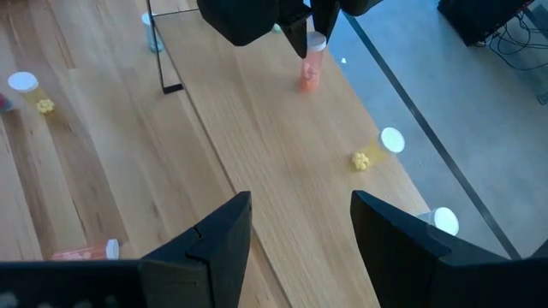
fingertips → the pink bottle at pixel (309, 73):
23.9 cm.
